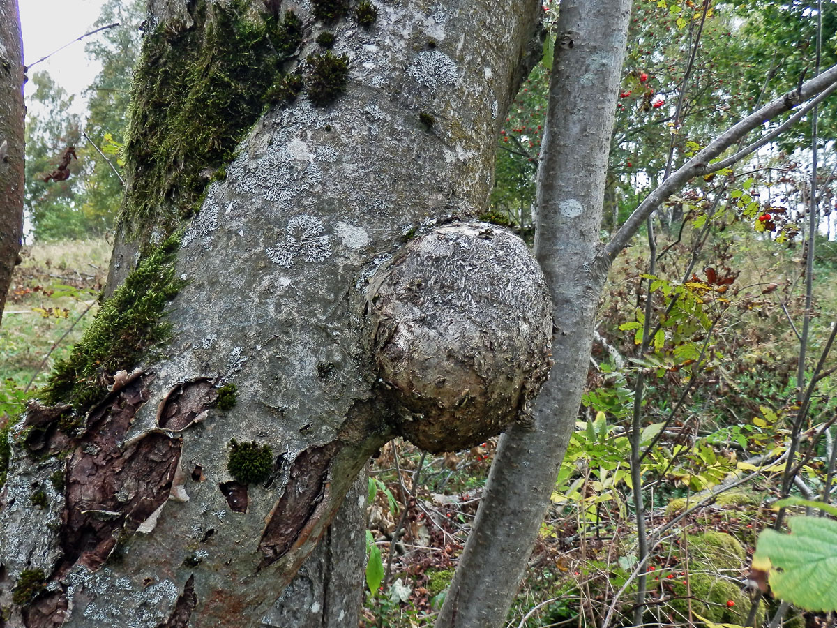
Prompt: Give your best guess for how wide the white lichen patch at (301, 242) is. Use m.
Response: I'd estimate 0.037 m.

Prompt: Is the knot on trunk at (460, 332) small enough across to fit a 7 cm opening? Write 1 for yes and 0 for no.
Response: 0

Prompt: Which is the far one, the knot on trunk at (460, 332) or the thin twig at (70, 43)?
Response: The thin twig, I'd say.

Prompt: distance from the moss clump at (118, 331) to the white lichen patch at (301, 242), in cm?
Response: Looks like 12.3 cm.

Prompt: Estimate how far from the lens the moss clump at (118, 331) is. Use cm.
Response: The camera is 38.0 cm from the moss clump at (118, 331).

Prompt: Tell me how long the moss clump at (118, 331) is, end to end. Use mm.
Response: Probably 135 mm.

